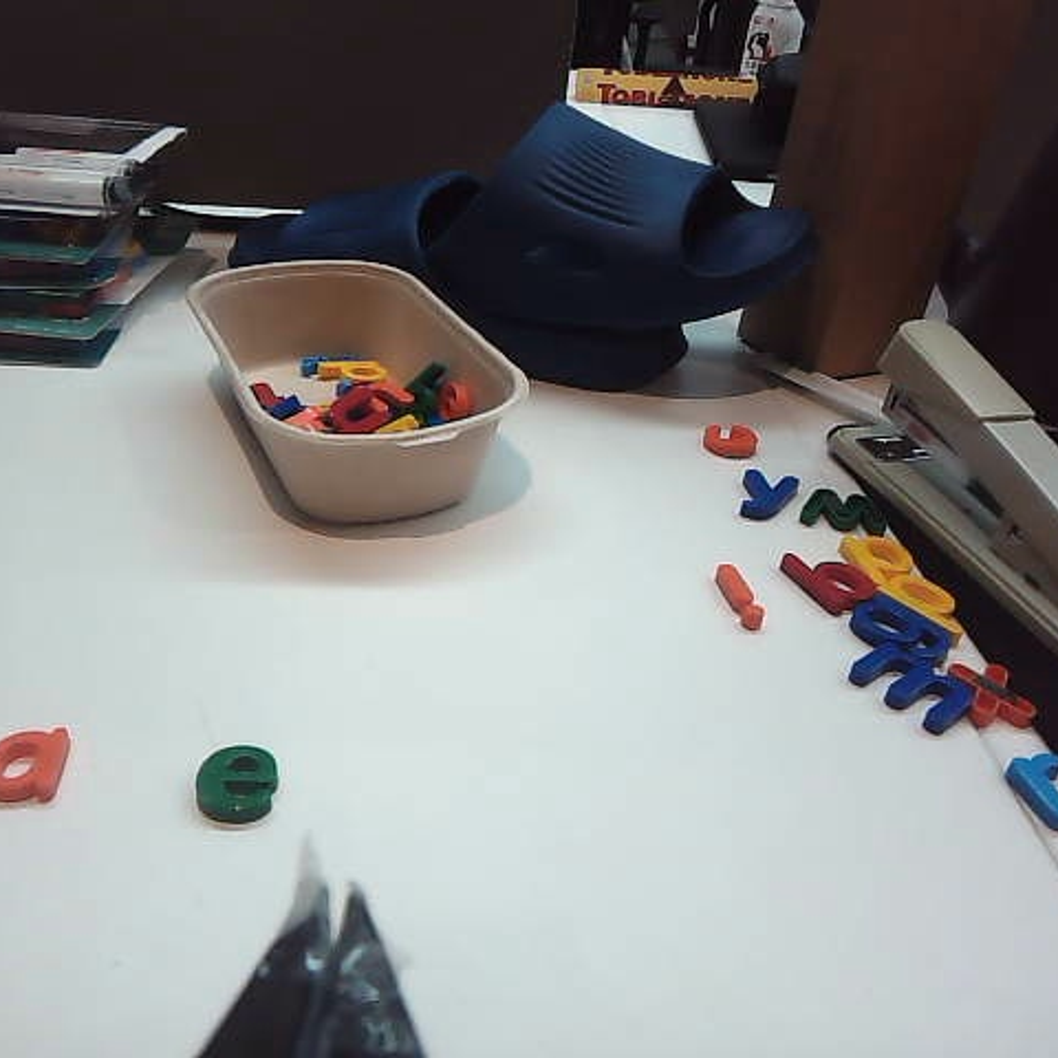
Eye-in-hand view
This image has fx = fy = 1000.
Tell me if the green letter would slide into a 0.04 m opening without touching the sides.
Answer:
yes
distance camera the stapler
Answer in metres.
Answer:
That's 0.372 m.
